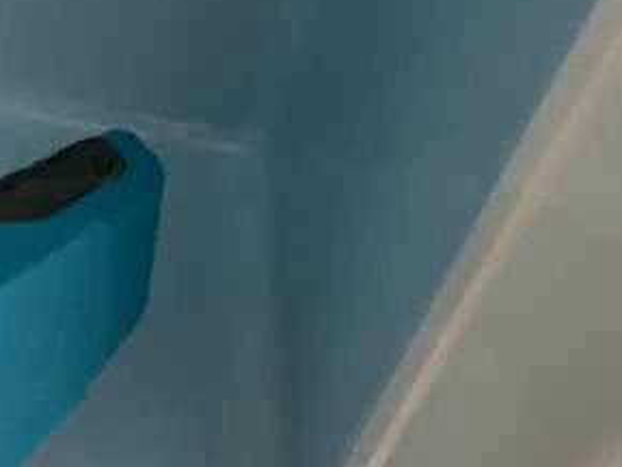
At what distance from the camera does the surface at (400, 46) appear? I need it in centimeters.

17.3 centimeters

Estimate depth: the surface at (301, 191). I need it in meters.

0.221 meters

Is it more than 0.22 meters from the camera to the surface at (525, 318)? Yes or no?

no

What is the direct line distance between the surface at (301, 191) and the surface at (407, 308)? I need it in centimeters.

7.6 centimeters

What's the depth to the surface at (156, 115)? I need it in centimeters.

25.6 centimeters

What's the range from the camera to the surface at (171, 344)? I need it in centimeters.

21.5 centimeters

